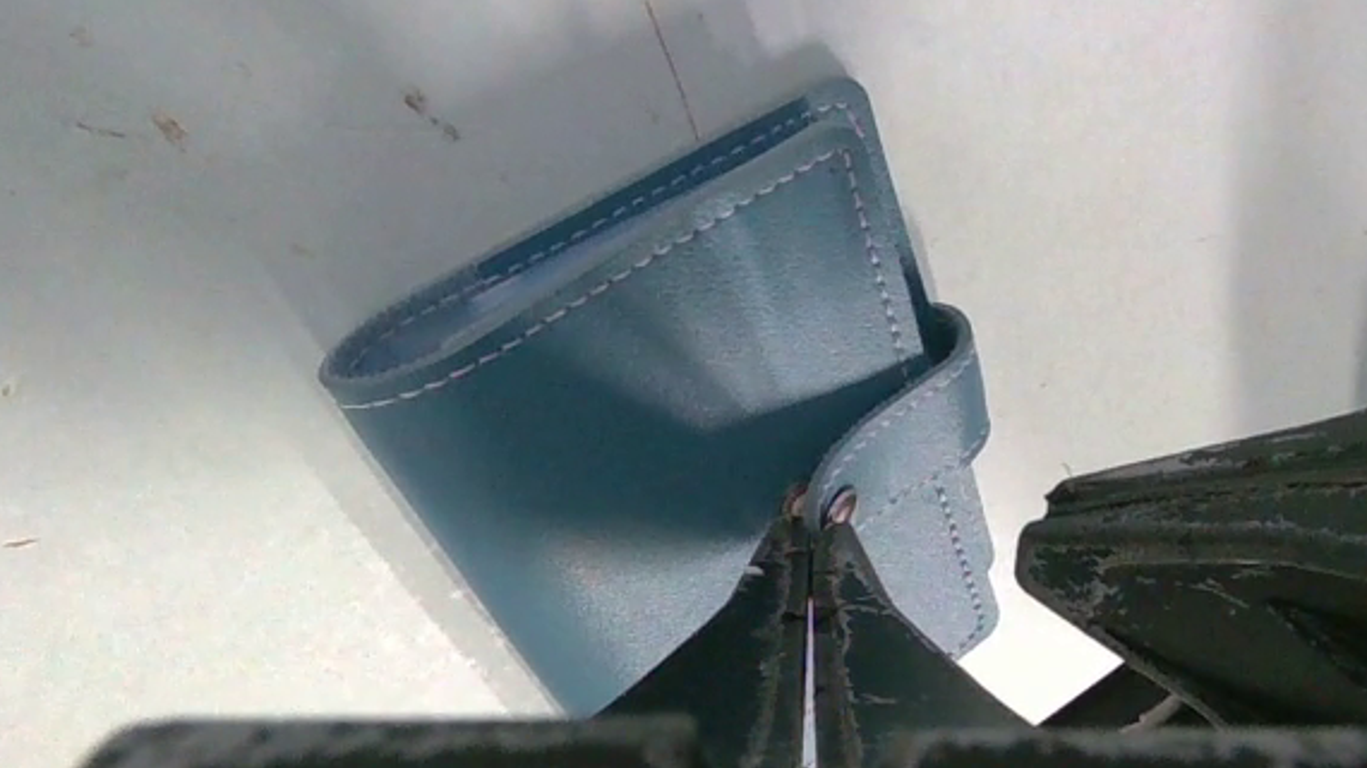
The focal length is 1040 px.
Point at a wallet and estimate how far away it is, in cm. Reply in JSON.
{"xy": [694, 356], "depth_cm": 13.2}
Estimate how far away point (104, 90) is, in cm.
10.3
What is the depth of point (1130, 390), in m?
0.21
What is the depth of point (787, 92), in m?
0.14
